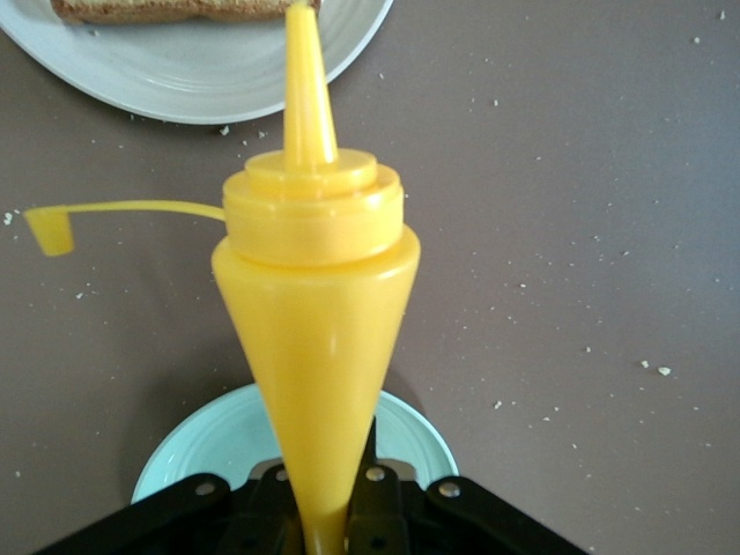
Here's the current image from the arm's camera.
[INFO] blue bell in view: no
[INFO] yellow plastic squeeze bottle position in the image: (315, 324)
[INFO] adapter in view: no
